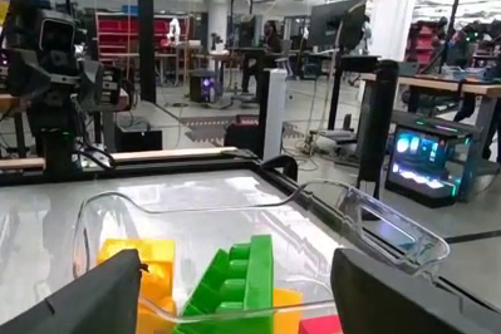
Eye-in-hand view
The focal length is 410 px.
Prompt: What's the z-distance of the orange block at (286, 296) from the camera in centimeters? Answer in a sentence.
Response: The range from the camera to the orange block at (286, 296) is 34.5 cm.

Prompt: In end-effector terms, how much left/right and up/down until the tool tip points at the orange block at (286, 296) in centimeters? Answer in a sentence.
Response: To point right at the orange block at (286, 296), I need to shift 6.8 cm to the right and 14.0 cm down.

